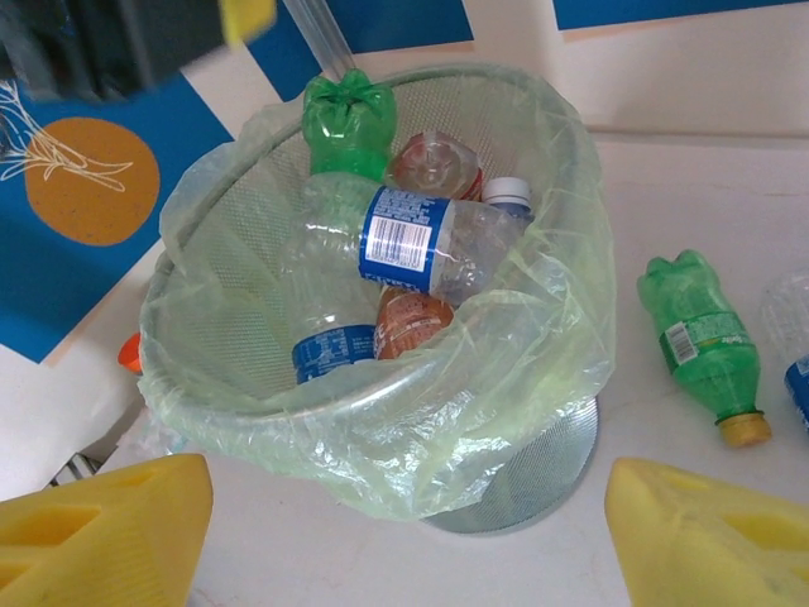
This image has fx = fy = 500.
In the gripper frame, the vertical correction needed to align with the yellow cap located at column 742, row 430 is 17cm down.
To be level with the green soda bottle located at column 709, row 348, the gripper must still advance 25cm.
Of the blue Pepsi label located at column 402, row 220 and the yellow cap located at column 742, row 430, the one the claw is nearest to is the blue Pepsi label.
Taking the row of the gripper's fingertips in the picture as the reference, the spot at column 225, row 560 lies below it.
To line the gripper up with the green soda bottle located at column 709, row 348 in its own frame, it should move 23cm to the right and 12cm down.
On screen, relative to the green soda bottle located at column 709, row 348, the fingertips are lower.
